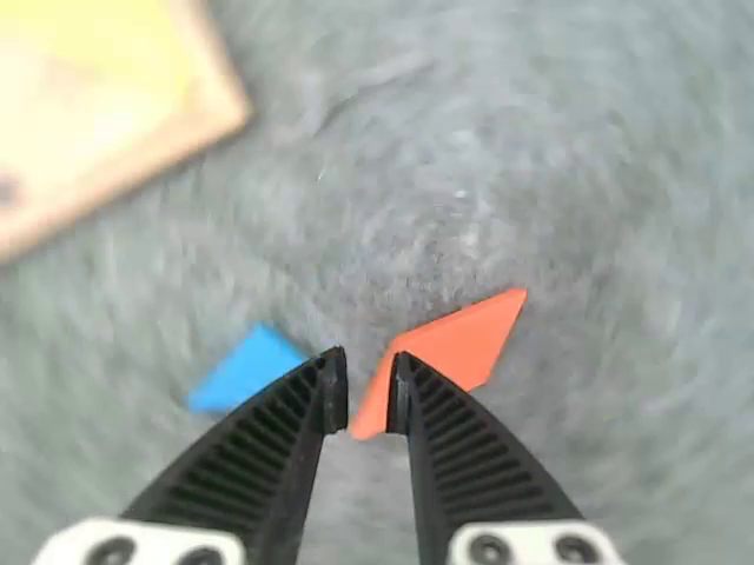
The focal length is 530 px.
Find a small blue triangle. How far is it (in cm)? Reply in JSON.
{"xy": [265, 356], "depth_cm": 16.4}
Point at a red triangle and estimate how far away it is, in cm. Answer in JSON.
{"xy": [460, 344], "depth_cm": 17.7}
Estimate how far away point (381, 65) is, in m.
0.166
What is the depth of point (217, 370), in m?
0.165
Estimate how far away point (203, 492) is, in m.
0.082
